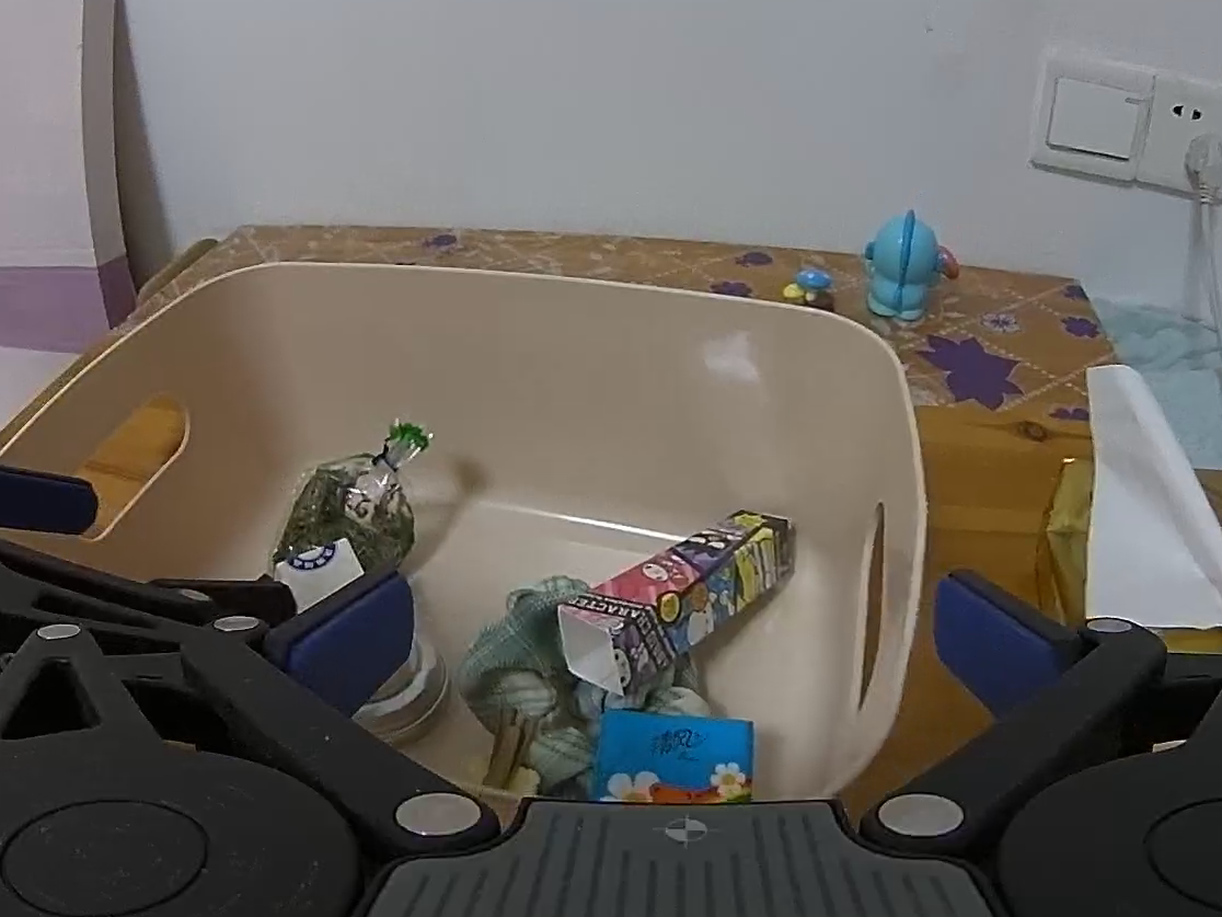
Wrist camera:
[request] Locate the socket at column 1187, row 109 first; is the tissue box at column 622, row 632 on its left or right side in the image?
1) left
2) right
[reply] 1
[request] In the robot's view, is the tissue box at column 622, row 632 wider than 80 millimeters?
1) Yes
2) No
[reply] 2
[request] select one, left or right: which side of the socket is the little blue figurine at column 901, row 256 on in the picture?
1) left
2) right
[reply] 1
